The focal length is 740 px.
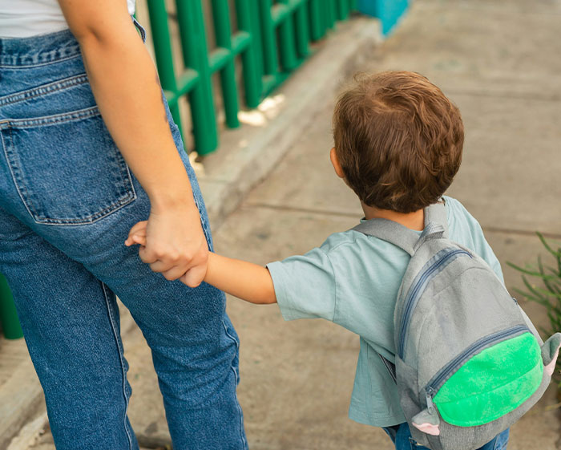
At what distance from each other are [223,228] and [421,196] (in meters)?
2.02

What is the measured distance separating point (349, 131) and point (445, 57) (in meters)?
4.03

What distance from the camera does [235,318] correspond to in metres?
2.75

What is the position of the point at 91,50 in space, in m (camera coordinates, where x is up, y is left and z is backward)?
(0.27, 0.29, -1.12)

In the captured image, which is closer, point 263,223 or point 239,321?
point 239,321

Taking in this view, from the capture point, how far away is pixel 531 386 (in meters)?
1.38

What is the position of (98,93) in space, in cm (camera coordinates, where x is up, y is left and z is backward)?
(21, 29, -116)

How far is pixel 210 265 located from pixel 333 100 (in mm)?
3211

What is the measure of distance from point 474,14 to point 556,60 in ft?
3.72

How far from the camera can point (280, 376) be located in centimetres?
245

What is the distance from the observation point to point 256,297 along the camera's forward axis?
1.39 metres

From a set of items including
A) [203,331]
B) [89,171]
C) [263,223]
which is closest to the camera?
[89,171]

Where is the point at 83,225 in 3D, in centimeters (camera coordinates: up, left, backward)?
(0, 34, -127)

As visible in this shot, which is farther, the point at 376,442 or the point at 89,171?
the point at 376,442

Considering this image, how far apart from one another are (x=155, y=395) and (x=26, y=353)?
1.47 ft

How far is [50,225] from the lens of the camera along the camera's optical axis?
1.26 meters

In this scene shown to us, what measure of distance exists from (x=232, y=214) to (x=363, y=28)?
239 cm

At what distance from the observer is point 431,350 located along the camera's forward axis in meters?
1.31

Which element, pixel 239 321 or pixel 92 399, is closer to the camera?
pixel 92 399

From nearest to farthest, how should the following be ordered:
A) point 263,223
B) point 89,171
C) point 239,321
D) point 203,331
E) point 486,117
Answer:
point 89,171
point 203,331
point 239,321
point 263,223
point 486,117

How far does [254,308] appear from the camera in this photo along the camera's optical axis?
9.16 feet

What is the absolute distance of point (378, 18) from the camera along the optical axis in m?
5.43

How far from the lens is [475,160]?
12.6 feet
